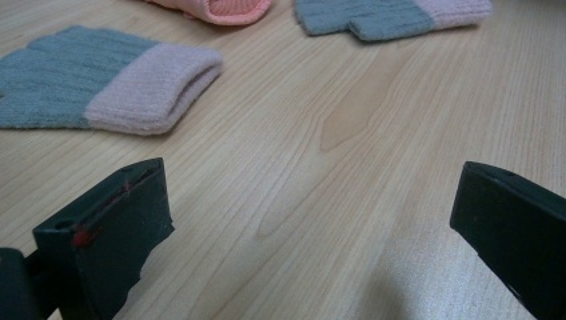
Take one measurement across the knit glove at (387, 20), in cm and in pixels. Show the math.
True size ~ 14.9 cm
Edge pixels: (299, 20), (479, 20)
Size in the image = 479 - 299 = 180 px
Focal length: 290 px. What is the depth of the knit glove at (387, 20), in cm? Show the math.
Distance = focal length * true size / size in the image = 290 * 14.9 / 180 = 24.0 cm
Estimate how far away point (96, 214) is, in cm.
6.0
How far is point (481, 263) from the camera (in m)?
0.12
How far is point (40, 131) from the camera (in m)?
0.17
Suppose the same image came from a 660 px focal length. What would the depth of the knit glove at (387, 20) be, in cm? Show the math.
Distance = focal length * true size / size in the image = 660 * 14.9 / 180 = 54.6 cm
